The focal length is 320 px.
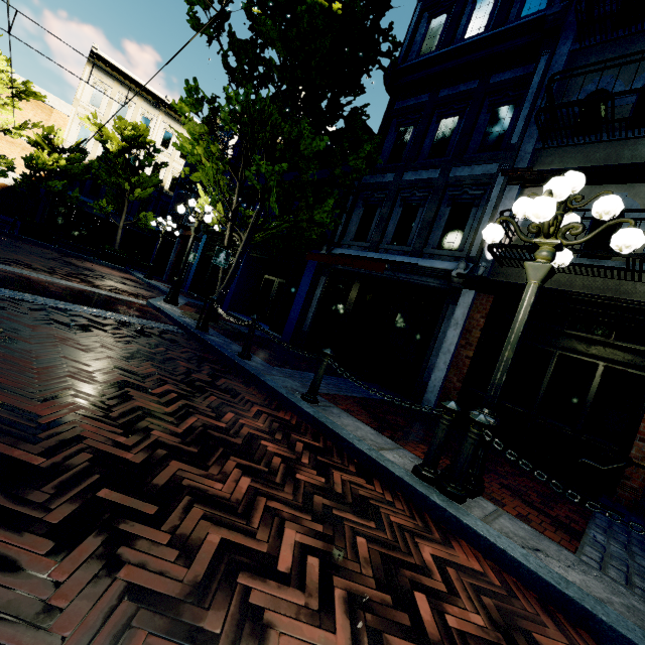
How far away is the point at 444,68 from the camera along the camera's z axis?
32.9 feet

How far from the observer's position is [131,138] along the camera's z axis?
17.9 m

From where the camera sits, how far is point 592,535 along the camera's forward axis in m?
3.55

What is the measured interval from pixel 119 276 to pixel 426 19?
16.2m

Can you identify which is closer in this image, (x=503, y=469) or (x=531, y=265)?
(x=531, y=265)

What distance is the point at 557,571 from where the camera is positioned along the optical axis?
2.54 metres

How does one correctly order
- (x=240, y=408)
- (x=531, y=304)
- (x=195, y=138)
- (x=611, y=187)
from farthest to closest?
(x=195, y=138), (x=611, y=187), (x=240, y=408), (x=531, y=304)

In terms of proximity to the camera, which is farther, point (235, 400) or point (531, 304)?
point (235, 400)

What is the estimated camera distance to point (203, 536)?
1.85m

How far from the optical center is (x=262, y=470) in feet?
9.11

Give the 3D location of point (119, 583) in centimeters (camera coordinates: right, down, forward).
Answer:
(-90, 116, 143)

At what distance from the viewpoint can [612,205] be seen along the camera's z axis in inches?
126

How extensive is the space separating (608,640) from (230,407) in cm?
365

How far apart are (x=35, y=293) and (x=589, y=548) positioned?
9000mm

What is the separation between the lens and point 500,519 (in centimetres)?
313

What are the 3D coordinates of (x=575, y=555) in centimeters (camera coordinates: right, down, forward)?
(230, 212, 293)

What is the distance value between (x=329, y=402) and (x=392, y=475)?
2003 mm

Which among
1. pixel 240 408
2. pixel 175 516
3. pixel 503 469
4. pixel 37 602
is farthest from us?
pixel 503 469

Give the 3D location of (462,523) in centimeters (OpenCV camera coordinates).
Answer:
(122, 176, 282)

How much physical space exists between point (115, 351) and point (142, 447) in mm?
2562

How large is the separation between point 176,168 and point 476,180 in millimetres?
27249

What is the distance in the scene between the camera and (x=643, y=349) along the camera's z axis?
5703 mm

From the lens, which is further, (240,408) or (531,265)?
(240,408)
